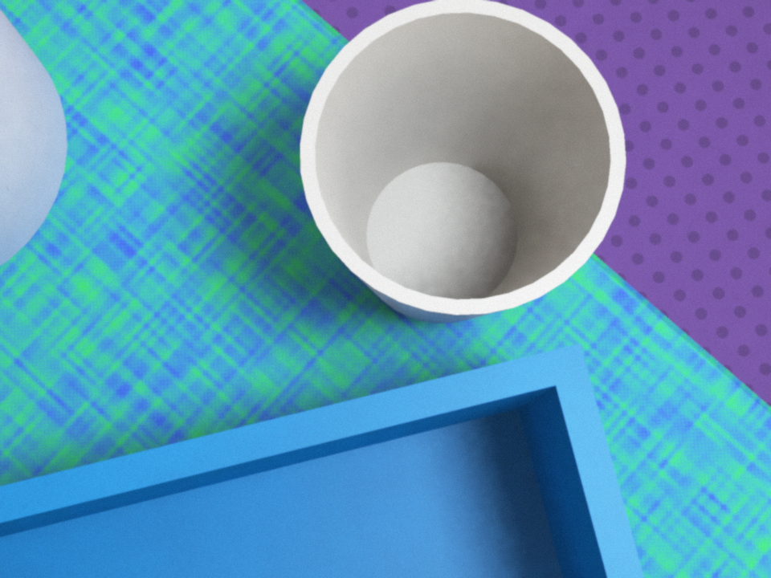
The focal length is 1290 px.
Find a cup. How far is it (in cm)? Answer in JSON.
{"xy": [462, 158], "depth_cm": 34.4}
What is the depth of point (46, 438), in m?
0.340
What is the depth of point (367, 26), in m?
1.150
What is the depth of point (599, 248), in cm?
112.0
